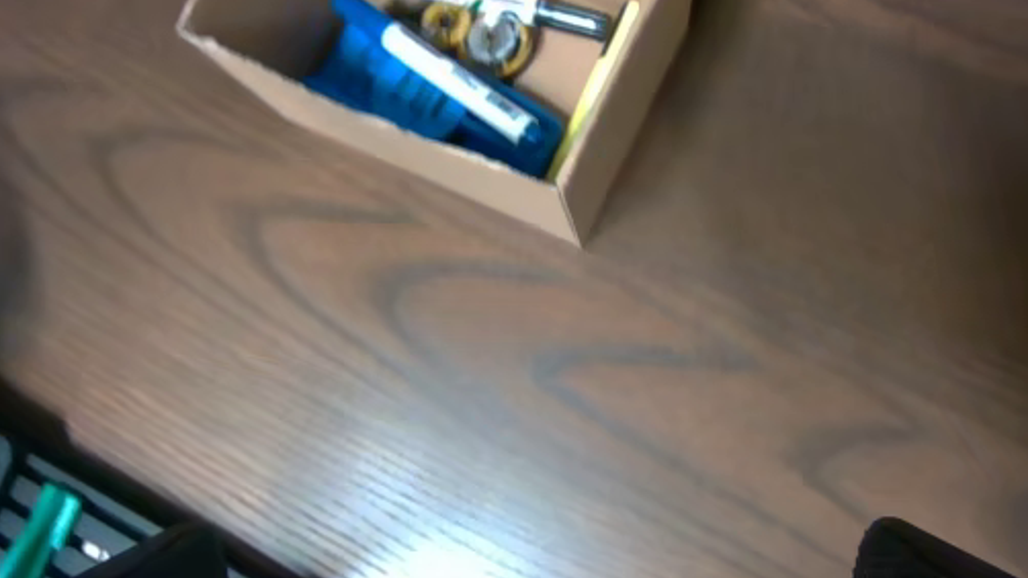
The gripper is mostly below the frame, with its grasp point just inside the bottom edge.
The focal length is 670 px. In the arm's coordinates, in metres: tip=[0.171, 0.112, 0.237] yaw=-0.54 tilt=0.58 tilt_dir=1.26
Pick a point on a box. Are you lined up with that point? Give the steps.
Box: pixel (257, 23)
Where the gripper would land: (608, 462)
Offset right in the picture ≈ -0.169 m
Offset up in the picture ≈ 0.216 m
Picture right, in the arm's axes = (cos(yaw), sin(yaw)) = (cos(-0.54), sin(-0.54)) = (0.858, -0.514)
Picture up, in the arm's axes = (-sin(yaw), cos(yaw)) = (0.514, 0.858)
Move = offset right × picture right + offset up × picture up = -0.169 × (0.858, -0.514) + 0.216 × (0.514, 0.858) = (-0.034, 0.272) m
Goal = tip + move = (0.171, 0.112) + (-0.034, 0.272) = (0.137, 0.384) m
Distance to move = √((-0.034)² + 0.272²) = 0.274 m
Lined up (within 0.02 m)? 0.274 ≥ 0.02, so no
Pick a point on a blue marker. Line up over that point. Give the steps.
Blue marker: pixel (510, 121)
Where the gripper would land: (608, 462)
Offset right in the picture ≈ -0.043 m
Offset up in the picture ≈ 0.163 m
Picture right, in the arm's axes = (cos(yaw), sin(yaw)) = (cos(-0.54), sin(-0.54)) = (0.858, -0.514)
Picture up, in the arm's axes = (-sin(yaw), cos(yaw)) = (0.514, 0.858)
Move = offset right × picture right + offset up × picture up = -0.043 × (0.858, -0.514) + 0.163 × (0.514, 0.858) = (0.047, 0.162) m
Goal = tip + move = (0.171, 0.112) + (0.047, 0.162) = (0.218, 0.274) m
Distance to move = √(0.047² + 0.162²) = 0.169 m
Already lined up (within 0.02 m)? 0.169 ≥ 0.02, so no
